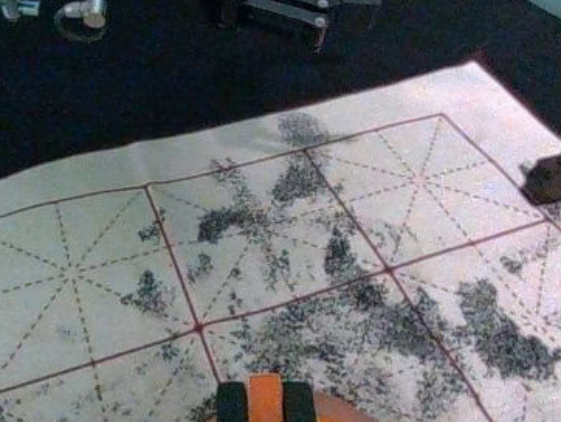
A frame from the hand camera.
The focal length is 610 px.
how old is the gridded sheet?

can't tell from a photo

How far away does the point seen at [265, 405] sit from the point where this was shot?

15.2 cm

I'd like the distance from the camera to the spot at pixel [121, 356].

26.6 cm

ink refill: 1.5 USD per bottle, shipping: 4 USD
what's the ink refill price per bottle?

1.5 USD

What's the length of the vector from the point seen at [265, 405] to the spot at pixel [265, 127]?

25.0 cm

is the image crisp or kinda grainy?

It's grainy and a bit soft, with low detail.

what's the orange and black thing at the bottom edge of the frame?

looks like part of the gripper

